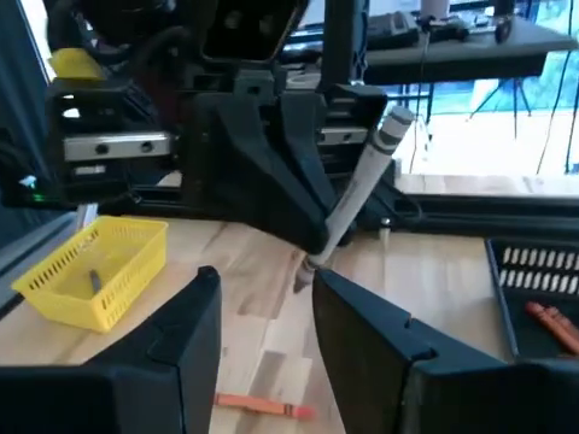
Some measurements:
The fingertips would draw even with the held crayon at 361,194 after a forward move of 2.9 cm.
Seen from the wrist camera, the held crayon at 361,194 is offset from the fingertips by 3.1 cm to the right.
